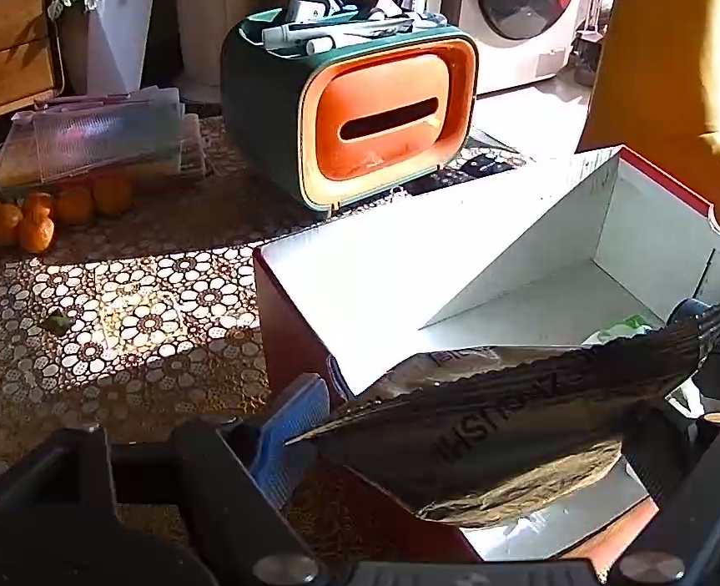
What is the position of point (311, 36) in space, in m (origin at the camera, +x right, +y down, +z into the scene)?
(-0.042, -0.194, 0.451)

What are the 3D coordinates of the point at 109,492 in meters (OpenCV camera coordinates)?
(-0.035, 0.028, 0.079)

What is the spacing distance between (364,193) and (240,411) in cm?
22.6

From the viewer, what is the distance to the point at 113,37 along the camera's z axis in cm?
152.4

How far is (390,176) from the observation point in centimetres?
53.2

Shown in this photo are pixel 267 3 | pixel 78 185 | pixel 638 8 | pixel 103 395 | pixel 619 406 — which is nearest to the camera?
pixel 619 406

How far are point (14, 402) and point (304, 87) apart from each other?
29.8 cm

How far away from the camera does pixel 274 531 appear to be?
0.236 feet

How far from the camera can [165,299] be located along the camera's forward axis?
1.491 feet

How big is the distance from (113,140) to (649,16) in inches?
23.33

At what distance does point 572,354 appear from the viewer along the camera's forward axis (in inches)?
4.37

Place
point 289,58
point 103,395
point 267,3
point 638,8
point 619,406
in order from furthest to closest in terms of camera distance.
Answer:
1. point 267,3
2. point 638,8
3. point 289,58
4. point 103,395
5. point 619,406

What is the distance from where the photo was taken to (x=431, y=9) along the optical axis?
168.3 cm

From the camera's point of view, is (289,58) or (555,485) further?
(289,58)

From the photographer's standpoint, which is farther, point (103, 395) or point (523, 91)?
point (523, 91)

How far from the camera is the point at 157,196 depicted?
0.555 m

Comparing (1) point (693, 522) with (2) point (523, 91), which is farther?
(2) point (523, 91)

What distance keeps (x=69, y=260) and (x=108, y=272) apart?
4.5 centimetres

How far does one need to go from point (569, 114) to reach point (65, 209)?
1.799 m

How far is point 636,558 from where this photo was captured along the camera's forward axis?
6.0cm

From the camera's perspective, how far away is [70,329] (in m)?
0.426

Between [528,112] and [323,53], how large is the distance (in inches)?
65.36

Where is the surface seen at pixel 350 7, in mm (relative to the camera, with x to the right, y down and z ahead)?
(-15, -254, 522)
